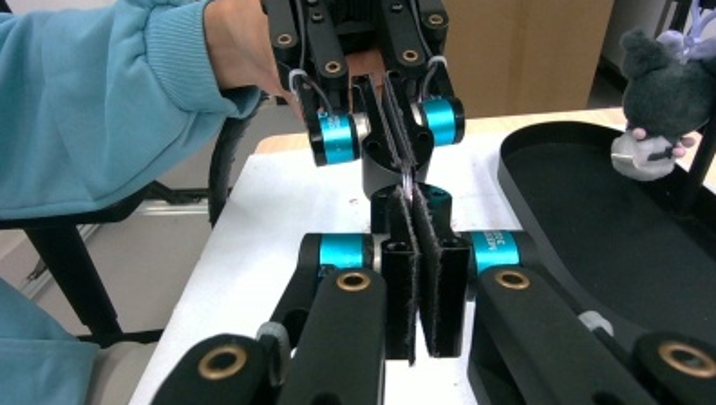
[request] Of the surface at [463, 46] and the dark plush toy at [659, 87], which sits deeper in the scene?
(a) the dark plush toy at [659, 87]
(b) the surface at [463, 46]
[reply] b
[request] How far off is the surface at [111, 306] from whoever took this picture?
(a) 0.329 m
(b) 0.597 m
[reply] b
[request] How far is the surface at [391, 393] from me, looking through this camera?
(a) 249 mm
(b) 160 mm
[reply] a
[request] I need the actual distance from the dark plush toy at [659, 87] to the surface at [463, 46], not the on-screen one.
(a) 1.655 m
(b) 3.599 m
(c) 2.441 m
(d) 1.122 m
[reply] a
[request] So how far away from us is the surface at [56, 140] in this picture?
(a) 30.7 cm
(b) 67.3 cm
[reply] a
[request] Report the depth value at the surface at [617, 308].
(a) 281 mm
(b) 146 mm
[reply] a
